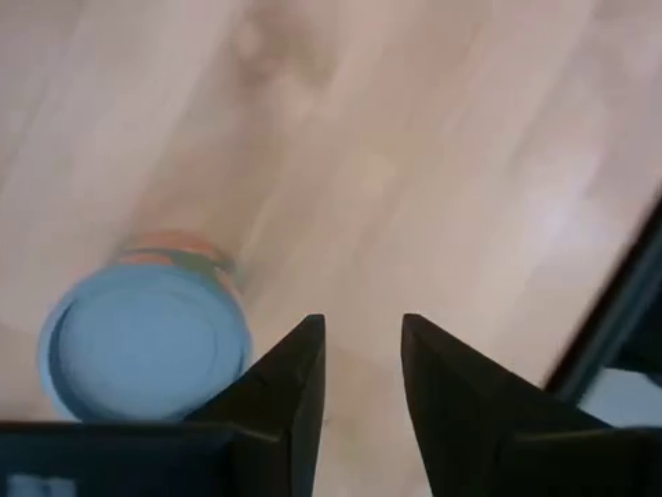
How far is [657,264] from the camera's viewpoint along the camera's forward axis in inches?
9.88

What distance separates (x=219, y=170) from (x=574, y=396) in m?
0.231

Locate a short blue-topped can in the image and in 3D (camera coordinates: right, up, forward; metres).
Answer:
(146,351), at (-0.056, -0.031, 0.133)

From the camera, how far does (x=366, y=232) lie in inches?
8.10

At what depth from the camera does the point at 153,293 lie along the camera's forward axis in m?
0.130

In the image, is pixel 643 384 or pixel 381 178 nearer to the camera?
pixel 381 178

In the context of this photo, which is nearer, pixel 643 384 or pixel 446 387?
pixel 446 387

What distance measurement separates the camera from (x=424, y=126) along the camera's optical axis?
20.1 cm

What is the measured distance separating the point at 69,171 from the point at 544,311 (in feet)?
0.785

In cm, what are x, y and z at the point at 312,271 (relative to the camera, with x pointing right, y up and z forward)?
(-0.9, -1.0, 20.3)

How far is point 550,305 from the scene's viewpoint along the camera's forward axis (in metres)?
0.247

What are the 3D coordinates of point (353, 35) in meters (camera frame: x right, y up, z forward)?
(0.009, 0.088, 0.184)

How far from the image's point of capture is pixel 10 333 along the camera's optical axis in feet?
0.576

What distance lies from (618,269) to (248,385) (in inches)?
9.98

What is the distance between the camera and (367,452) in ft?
0.769

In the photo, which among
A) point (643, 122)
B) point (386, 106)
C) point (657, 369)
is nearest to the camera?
point (386, 106)

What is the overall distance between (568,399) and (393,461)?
0.108 m

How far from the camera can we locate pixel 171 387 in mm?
138
